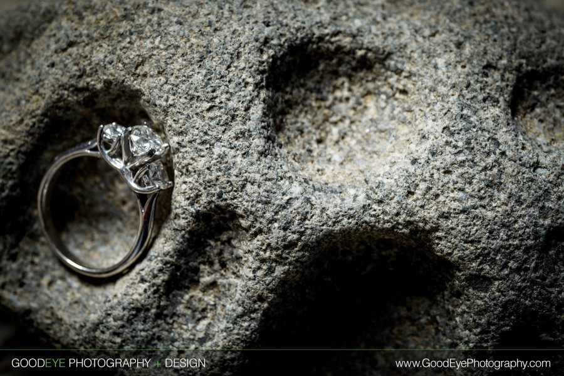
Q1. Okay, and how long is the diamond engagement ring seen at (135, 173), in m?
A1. Probably 0.024 meters.

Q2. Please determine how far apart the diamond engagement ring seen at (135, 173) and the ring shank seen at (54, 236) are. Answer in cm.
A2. About 2.2 centimeters, straight-line.

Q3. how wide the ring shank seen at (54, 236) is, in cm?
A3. Around 2.0 centimeters, I'd say.

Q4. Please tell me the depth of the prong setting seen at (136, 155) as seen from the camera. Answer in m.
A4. Estimated at 0.109 meters.

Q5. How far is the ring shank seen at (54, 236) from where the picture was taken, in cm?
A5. I'd estimate 12.1 centimeters.

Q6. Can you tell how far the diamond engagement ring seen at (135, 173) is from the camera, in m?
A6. I'd say 0.110 meters.

